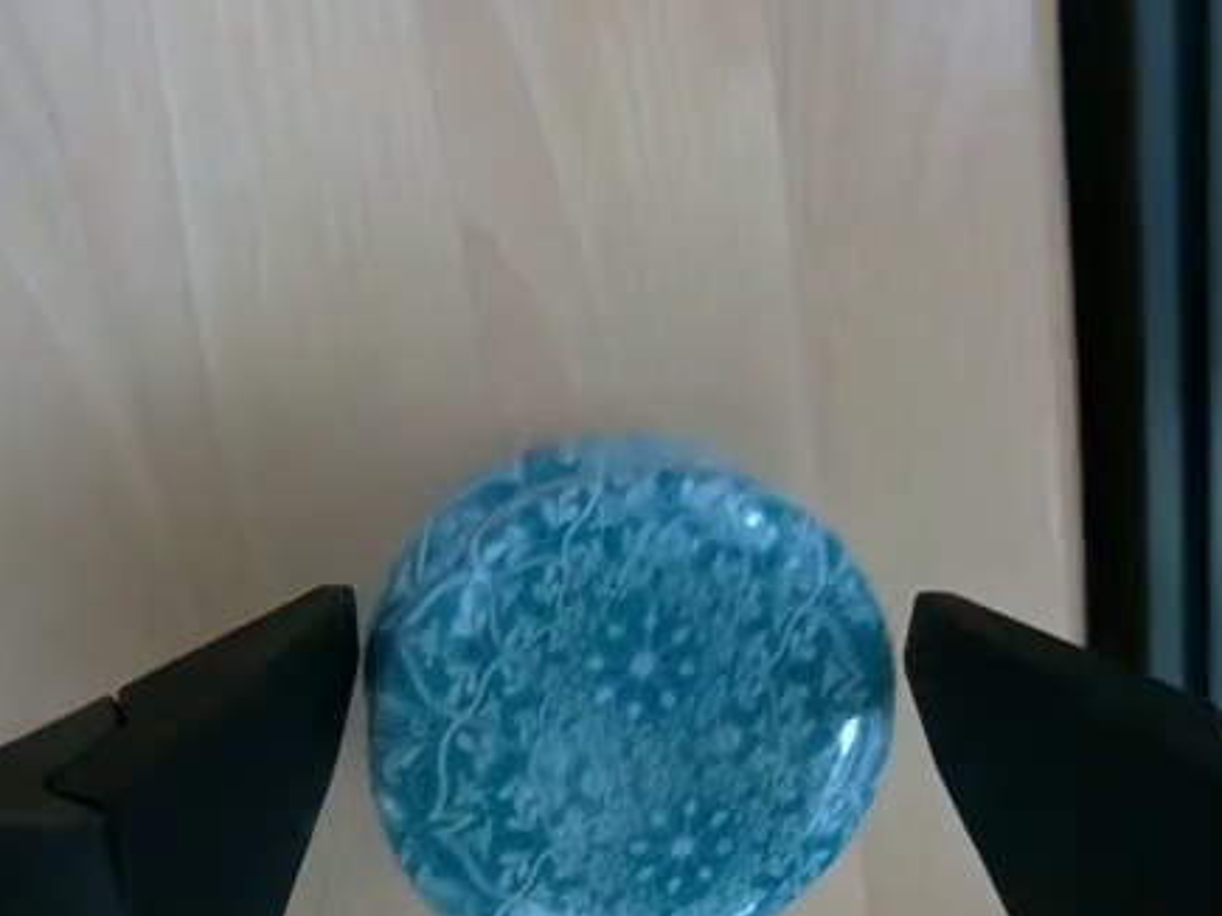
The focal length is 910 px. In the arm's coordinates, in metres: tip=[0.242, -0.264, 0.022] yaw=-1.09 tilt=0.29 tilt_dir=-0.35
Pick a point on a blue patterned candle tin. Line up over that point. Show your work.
Blue patterned candle tin: pixel (627, 701)
Spot straight below the gripper: (629, 628)
Gap right in the picture ≈ -0.003 m
Gap up in the picture ≈ -0.005 m
Picture right, in the arm's axes = (cos(yaw), sin(yaw)) = (cos(-1.09), sin(-1.09)) = (0.462, -0.887)
Picture up, in the arm's axes = (-sin(yaw), cos(yaw)) = (0.887, 0.462)
Move = gap right * picture right + gap up * picture up = -0.003 * (0.462, -0.887) + (-0.005) * (0.887, 0.462) = (-0.006, 0.000) m
Goal = tip + move = (0.242, -0.264) + (-0.006, 0.000) = (0.236, -0.264) m
Distance to move = sqrt((-0.006)^2 + 0.000^2) = 0.006 m
Lined up before the move (within 0.02 m)? 0.006 < 0.02, so yes
